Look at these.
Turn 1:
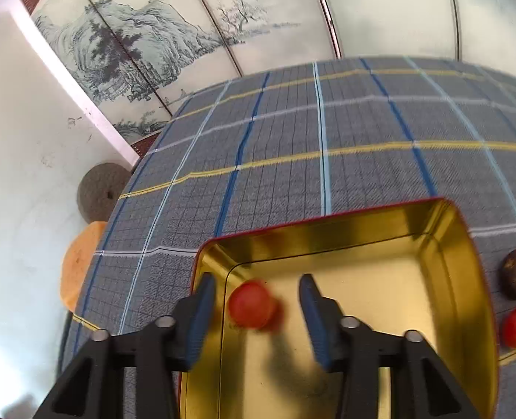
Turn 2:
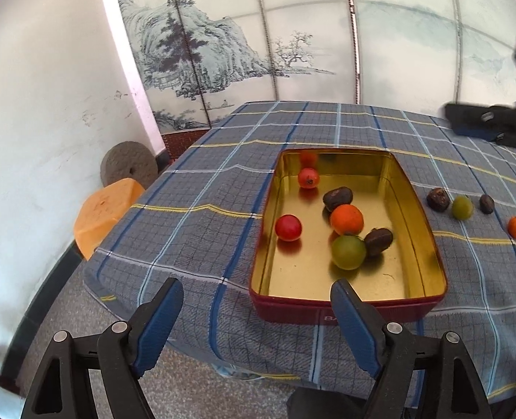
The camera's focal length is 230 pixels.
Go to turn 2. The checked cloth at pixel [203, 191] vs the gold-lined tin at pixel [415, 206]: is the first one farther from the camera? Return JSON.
{"estimate": true}
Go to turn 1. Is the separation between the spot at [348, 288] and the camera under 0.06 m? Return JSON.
{"estimate": false}
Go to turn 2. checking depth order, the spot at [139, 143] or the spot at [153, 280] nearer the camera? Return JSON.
{"estimate": "spot at [153, 280]"}
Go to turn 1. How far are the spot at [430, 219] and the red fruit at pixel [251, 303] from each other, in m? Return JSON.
{"estimate_m": 0.130}
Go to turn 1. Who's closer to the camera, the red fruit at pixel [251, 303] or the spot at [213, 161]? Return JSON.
{"estimate": "red fruit at pixel [251, 303]"}
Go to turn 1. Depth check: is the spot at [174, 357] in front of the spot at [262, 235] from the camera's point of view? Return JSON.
{"estimate": true}
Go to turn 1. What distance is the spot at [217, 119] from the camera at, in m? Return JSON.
{"estimate_m": 0.366}
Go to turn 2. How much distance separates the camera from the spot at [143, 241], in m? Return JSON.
{"estimate_m": 0.301}
